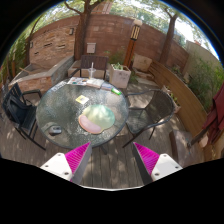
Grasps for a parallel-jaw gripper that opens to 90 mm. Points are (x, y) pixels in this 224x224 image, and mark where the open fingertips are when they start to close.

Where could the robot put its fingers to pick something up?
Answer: [[55, 125], [56, 137]]

